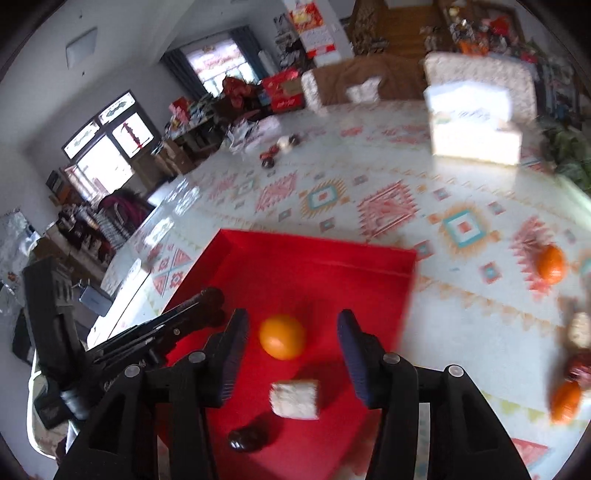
Looking at the spot at pixel (121, 196) and the spot at pixel (170, 167), the camera sits closer to the spot at pixel (121, 196).
Looking at the small dark round fruit near (244, 439) and the spot at pixel (443, 236), the camera sits closer to the small dark round fruit near (244, 439).
Out of the spot at pixel (195, 249) and the orange near (283, 336), closest to the camera is the orange near (283, 336).
The camera depth at the spot at pixel (291, 326) is 16.2 centimetres.
The small dark round fruit near (244, 439) and the orange near (283, 336) sit about 8.6 centimetres from each other.
